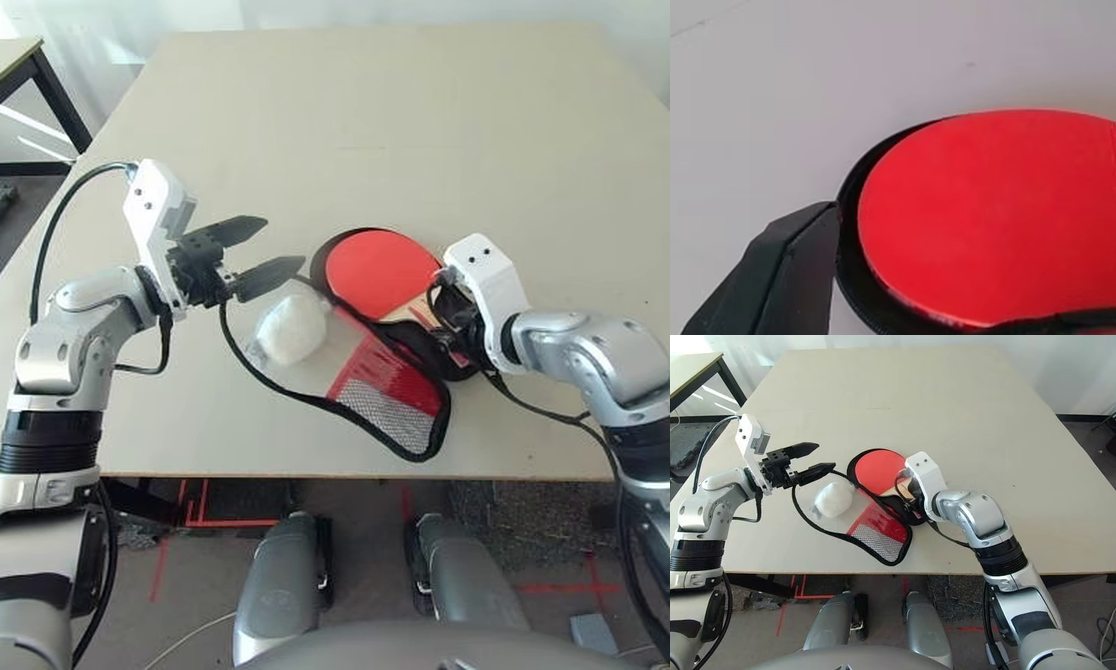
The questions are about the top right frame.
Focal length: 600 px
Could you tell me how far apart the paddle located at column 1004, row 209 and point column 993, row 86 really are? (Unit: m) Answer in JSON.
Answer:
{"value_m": 0.130}
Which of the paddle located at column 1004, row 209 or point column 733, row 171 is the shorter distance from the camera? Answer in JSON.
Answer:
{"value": "paddle located at column 1004, row 209"}
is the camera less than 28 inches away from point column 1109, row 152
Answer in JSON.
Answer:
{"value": true}
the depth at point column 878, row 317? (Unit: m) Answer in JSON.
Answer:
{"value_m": 0.264}
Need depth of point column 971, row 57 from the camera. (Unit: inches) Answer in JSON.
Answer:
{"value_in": 16.7}
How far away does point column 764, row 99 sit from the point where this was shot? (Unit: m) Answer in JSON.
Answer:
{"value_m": 0.399}
